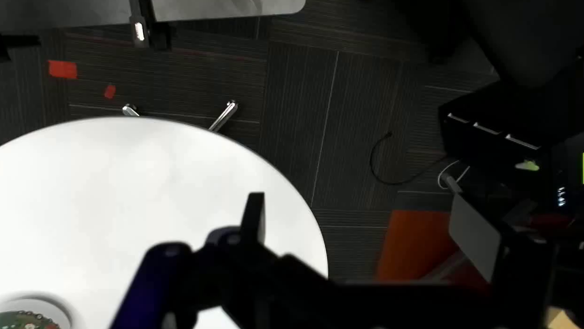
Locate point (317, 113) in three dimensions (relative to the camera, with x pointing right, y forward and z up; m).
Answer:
(0.101, 1.338, 0.198)

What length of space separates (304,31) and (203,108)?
45.1 cm

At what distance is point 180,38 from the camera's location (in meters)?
1.155

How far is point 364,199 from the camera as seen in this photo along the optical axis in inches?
59.60

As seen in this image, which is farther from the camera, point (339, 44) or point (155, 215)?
point (339, 44)

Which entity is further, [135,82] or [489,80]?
[489,80]

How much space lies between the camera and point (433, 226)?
164.7 cm

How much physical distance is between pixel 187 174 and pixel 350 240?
121.0 centimetres

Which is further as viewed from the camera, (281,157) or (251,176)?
(281,157)

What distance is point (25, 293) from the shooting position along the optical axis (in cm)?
51.0

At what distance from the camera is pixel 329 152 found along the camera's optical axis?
140.4 cm

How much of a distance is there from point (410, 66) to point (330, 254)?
87.8cm

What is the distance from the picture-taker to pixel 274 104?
1294 millimetres

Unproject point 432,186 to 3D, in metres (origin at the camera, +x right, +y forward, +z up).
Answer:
(0.639, 1.566, -0.102)

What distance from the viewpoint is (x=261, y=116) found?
129.9 cm

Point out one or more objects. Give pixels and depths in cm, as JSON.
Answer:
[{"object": "round white table", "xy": [106, 193], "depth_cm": 48.0}, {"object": "mug", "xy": [31, 319], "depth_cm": 46.6}]

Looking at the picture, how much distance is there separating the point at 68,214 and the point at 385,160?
121.9cm

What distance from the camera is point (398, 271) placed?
1705mm
